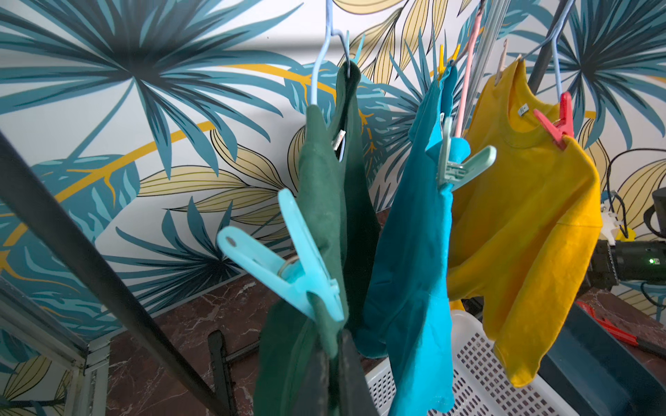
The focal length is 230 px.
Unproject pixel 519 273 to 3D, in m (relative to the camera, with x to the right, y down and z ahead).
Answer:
(0.243, 0.081, 0.303)

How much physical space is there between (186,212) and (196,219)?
0.97 inches

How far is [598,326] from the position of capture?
493mm

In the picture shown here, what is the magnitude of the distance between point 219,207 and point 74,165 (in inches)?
9.07

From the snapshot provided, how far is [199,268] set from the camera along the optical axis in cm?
57.6

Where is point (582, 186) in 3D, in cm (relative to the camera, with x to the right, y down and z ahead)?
(25.0, -2.0, 23.2)

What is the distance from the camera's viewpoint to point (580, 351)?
0.510 metres

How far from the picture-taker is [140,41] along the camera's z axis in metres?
0.336

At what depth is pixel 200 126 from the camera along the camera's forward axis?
0.431 meters

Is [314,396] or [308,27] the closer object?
[314,396]

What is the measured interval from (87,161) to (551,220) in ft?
2.119

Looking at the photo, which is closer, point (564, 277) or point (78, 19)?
point (564, 277)

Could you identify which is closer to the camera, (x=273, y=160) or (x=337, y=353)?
(x=337, y=353)

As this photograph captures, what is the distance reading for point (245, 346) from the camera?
0.499m

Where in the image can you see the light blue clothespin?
(288, 259)

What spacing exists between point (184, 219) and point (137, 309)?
37.4 cm

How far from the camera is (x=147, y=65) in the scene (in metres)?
0.352

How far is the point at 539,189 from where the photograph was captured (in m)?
0.278
